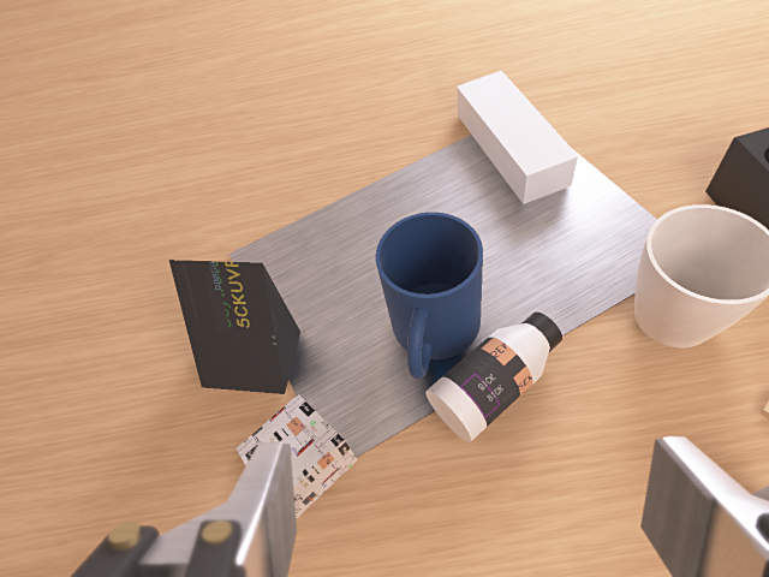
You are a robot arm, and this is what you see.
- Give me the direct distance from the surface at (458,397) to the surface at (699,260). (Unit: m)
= 0.221
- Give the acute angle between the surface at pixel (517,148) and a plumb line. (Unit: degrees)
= 90
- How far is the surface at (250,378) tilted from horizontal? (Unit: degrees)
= 60
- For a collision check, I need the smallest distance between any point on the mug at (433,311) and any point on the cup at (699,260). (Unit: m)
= 0.110
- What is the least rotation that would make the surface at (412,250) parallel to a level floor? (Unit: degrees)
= 90
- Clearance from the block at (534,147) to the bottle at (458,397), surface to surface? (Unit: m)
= 0.138
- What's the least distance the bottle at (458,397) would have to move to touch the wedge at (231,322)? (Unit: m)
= 0.118
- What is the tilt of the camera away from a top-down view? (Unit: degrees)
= 34
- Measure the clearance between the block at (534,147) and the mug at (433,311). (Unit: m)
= 0.113
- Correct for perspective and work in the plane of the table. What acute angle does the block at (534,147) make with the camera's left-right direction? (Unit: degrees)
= 70
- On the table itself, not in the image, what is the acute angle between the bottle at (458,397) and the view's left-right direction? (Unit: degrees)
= 40
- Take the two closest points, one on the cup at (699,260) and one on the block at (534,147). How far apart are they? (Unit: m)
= 0.120
